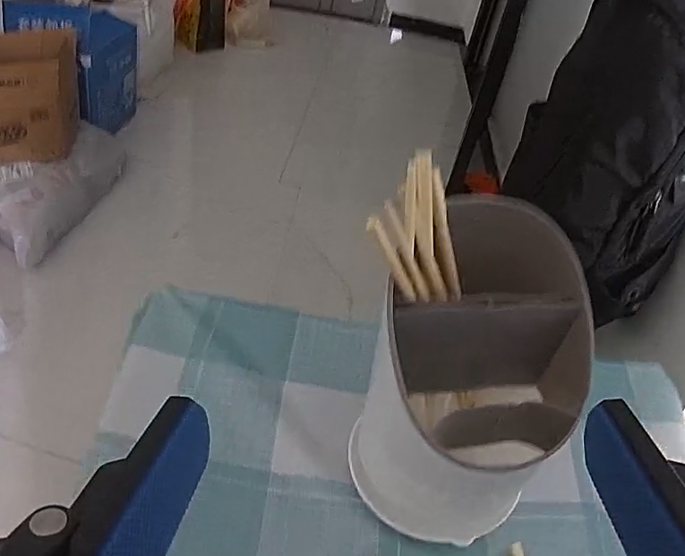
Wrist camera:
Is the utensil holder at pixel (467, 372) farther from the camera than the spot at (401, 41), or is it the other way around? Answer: The spot at (401, 41)
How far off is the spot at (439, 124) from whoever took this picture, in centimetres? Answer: About 163.8 centimetres
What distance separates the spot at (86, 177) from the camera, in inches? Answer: About 40.4 inches
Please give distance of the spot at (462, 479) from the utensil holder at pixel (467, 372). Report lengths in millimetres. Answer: About 65 millimetres
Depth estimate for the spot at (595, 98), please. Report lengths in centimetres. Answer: About 50.6 centimetres
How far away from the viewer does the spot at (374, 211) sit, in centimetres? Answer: About 124.2 centimetres
